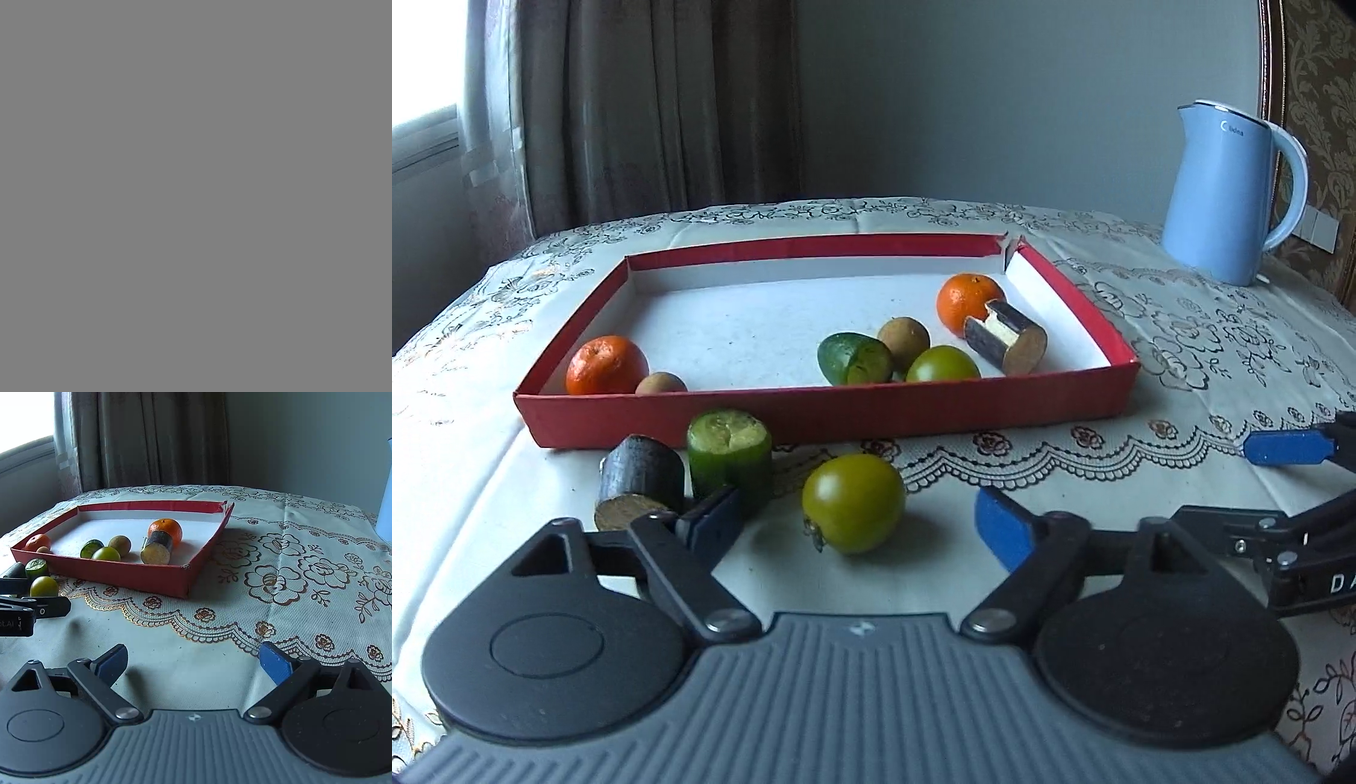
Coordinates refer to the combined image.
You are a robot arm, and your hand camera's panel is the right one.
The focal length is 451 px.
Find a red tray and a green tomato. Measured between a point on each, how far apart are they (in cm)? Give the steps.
Red tray: at (826, 416), depth ~ 18.7 cm
Green tomato: at (944, 365), depth ~ 20.0 cm
Offset in the image plane ~ 5.6 cm
Depth offset = 20.0 - 18.7 = 1.3 cm
Total distance = sqrt(offset in the image plane**2 + depth offset**2) = sqrt(5.6**2 + 1.3**2) = 5.7 cm
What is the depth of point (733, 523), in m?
0.128
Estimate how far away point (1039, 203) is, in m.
1.060
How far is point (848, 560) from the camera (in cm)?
15.3
